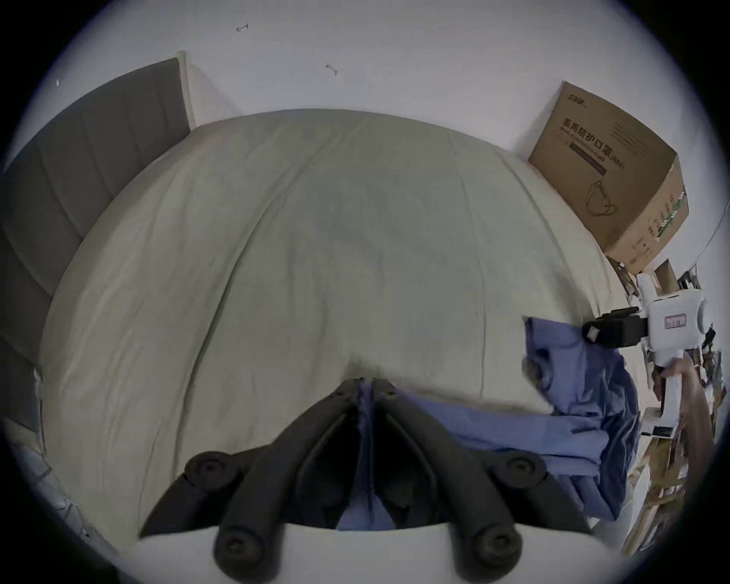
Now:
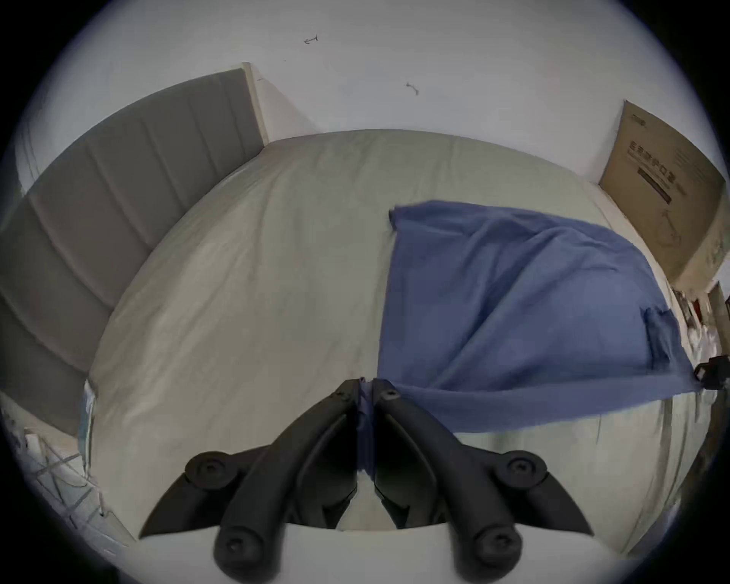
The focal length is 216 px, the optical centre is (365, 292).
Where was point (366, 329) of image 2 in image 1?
[213, 275]
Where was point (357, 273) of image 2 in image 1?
[220, 230]
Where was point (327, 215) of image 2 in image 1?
[214, 186]
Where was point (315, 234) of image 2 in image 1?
[198, 203]
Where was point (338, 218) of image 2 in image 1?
[221, 188]
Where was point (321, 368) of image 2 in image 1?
[174, 311]
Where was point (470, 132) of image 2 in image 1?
[389, 109]
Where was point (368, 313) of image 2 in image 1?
[218, 261]
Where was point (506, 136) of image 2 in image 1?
[427, 113]
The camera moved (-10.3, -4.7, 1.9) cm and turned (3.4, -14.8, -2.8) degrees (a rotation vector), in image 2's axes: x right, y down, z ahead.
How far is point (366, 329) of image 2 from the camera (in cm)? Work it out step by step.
In image 1: (213, 275)
Lens distortion: too large to triangulate
Depth ≈ 20.2 cm
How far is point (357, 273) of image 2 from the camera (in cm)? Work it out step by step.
In image 1: (220, 230)
Lens distortion: too large to triangulate
Depth ≈ 24.3 cm
